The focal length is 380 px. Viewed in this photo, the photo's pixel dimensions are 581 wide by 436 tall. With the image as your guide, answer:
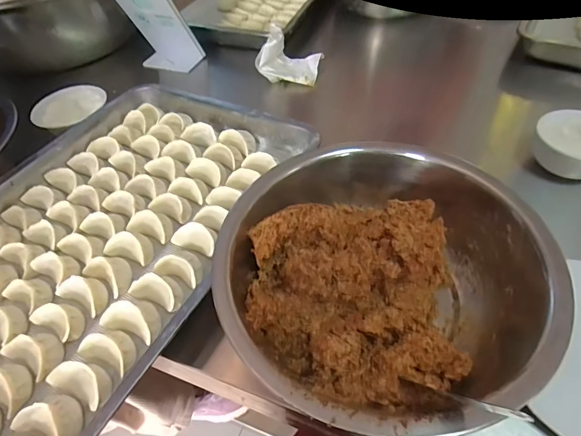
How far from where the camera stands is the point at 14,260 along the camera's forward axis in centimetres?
44.5

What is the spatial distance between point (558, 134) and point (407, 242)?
0.993 feet

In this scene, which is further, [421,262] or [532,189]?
[532,189]

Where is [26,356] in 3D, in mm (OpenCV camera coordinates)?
(-253, 132, 367)

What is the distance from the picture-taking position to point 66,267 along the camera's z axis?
0.428 m

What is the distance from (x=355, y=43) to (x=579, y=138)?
54.8 centimetres

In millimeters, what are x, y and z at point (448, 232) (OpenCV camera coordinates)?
(171, 16, 415)

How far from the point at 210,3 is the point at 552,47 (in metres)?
0.728

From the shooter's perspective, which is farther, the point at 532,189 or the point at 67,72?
the point at 67,72

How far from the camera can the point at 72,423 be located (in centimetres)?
31.8

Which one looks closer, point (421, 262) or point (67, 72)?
point (421, 262)

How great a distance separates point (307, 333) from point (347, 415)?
0.325 ft

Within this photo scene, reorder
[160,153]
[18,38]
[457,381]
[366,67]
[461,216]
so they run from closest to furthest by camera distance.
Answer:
[457,381]
[461,216]
[160,153]
[18,38]
[366,67]

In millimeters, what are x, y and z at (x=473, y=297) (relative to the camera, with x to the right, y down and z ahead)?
(179, 78, 375)

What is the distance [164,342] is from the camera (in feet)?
1.084

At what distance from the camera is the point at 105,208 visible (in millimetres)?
489

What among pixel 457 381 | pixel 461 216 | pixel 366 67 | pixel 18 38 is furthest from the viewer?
pixel 366 67

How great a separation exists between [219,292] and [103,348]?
0.459ft

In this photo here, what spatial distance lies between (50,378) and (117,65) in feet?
2.329

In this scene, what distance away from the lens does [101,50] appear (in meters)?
0.797

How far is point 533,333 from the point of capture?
29.1 cm

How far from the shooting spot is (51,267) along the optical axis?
1.406 ft

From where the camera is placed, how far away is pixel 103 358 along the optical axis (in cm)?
36.1
